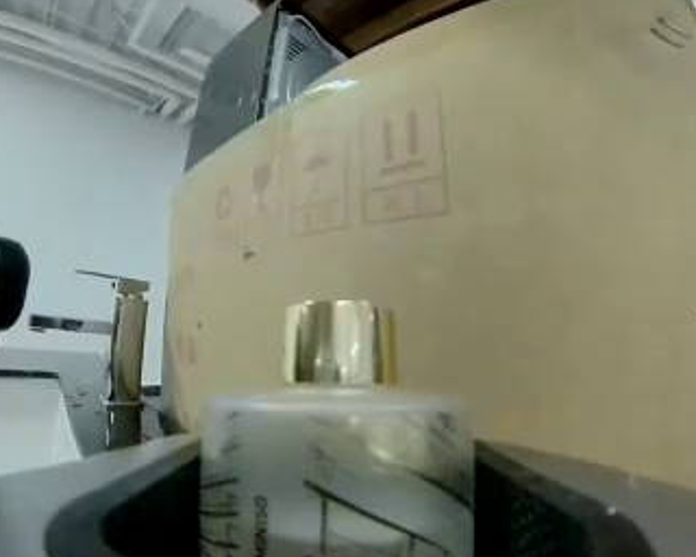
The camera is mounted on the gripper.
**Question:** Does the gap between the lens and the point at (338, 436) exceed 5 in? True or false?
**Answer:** False

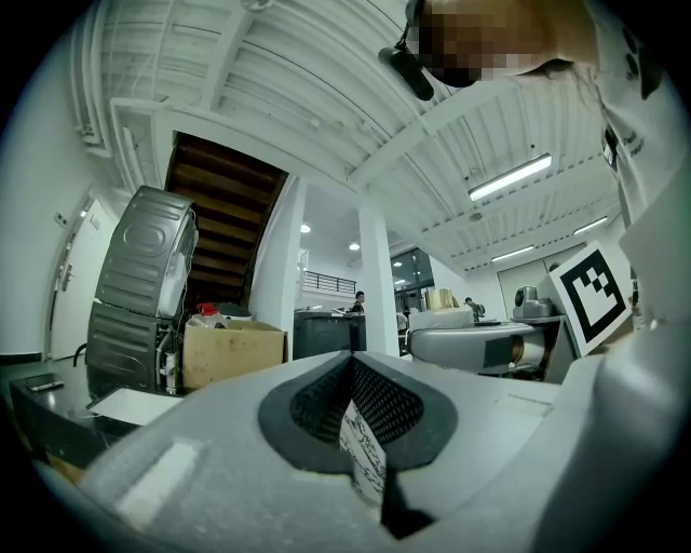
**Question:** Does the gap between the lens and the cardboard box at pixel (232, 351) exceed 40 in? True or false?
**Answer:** False

